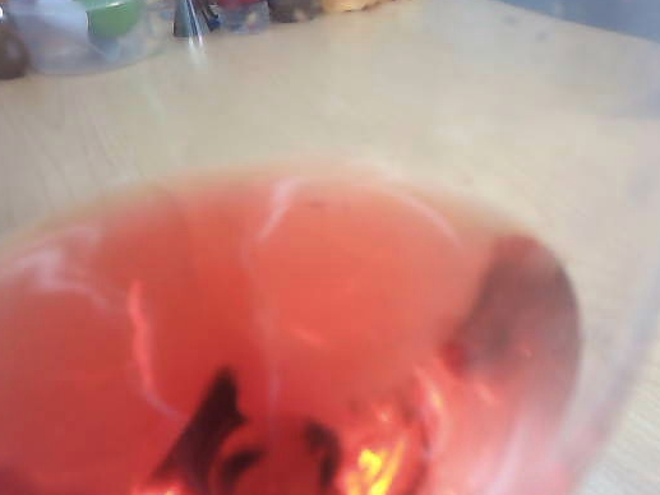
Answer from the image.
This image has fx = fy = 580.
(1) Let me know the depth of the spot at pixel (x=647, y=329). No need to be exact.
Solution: Maybe 256 mm.
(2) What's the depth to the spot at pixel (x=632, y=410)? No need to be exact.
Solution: The depth is 217 mm.
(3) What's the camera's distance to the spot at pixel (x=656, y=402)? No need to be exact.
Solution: It's about 220 mm away.
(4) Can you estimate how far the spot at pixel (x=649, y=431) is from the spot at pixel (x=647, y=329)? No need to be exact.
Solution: Roughly 62 mm in a straight line.
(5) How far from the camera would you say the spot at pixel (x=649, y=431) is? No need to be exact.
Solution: Close to 209 mm.
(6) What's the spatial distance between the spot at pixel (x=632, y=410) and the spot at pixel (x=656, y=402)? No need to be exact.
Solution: ~12 mm
